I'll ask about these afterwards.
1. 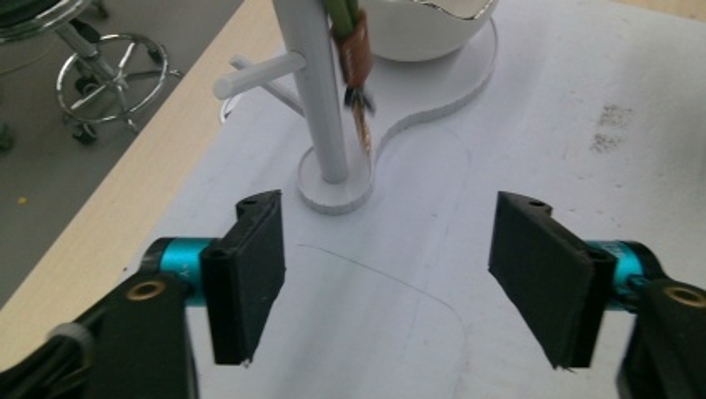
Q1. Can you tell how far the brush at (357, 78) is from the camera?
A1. 16.4 centimetres

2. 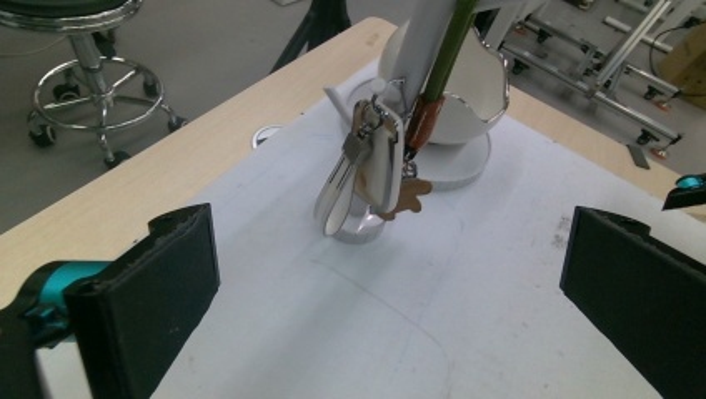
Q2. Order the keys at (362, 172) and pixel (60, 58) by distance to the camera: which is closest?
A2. the keys at (362, 172)

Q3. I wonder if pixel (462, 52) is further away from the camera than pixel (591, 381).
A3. yes

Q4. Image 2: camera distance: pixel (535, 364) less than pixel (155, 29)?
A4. yes

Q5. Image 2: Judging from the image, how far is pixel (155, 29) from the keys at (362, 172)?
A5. 162.8 centimetres

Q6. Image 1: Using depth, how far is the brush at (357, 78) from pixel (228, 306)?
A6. 12.3 centimetres

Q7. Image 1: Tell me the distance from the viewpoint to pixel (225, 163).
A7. 29.2 centimetres

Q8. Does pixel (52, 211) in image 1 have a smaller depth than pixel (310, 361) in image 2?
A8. no

